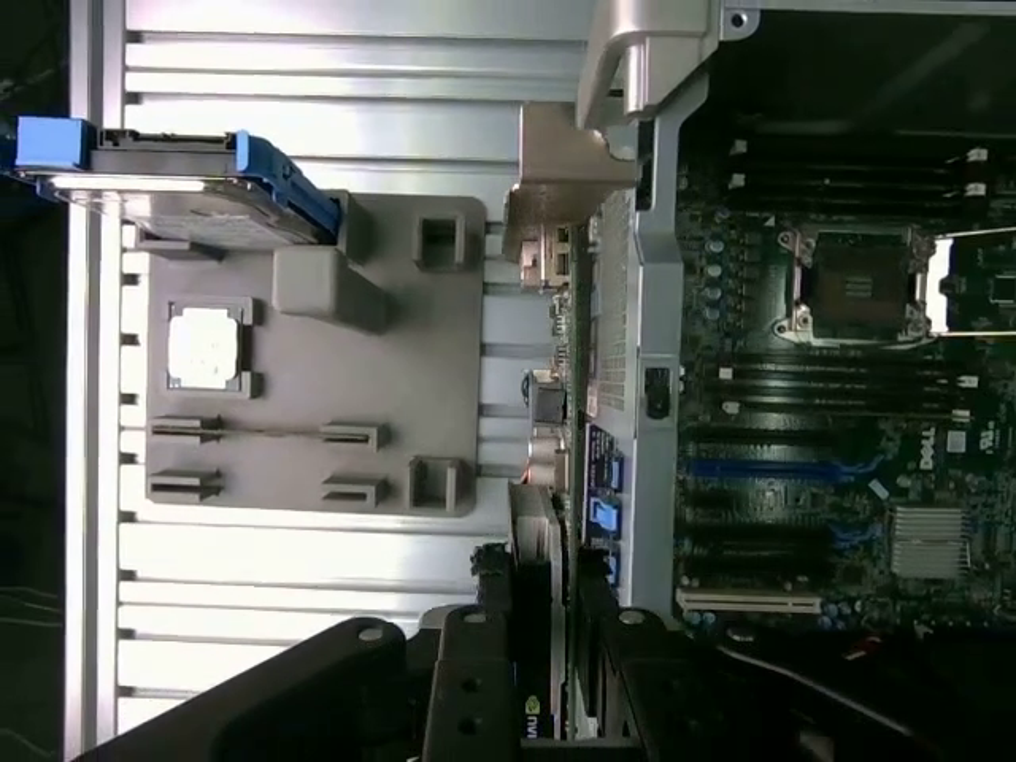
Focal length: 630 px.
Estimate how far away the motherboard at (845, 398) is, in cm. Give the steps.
True size ~ 30.6 cm
Endpoints: (845, 138), (845, 627)
Size in pixels = 627 - 138 = 489 px
Distance = focal length * true size / size in pixels = 630 * 30.6 / 489 = 39.4 cm
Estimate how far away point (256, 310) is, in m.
0.402
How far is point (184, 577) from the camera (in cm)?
42.0
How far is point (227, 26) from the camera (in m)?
0.409
